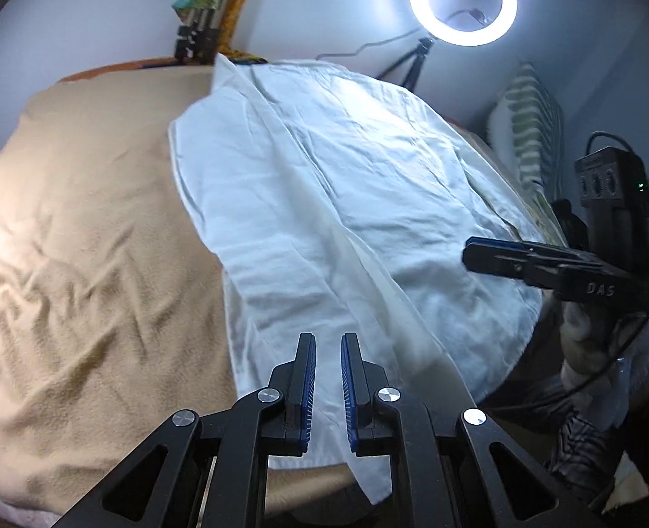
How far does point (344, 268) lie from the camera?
207 millimetres

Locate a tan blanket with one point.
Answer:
(84, 249)

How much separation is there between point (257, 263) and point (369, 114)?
35.8cm

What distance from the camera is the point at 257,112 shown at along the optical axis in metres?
0.278

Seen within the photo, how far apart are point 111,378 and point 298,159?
0.240m

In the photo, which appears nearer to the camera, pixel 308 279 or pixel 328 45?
pixel 308 279

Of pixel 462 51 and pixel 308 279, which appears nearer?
pixel 308 279

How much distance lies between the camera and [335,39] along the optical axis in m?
0.466

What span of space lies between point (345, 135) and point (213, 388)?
315 millimetres

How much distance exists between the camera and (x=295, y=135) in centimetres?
28.6

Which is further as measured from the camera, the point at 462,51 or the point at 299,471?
the point at 462,51

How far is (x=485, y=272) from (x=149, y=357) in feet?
0.671

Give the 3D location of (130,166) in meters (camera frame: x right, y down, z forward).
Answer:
(-0.174, -0.088, 0.195)

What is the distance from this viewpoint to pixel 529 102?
2.127 ft

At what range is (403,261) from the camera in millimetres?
238

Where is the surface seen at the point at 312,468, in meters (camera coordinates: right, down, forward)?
(-0.007, 0.117, 0.128)

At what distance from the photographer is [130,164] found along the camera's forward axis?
0.642 ft

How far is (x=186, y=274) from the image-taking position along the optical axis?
167 millimetres
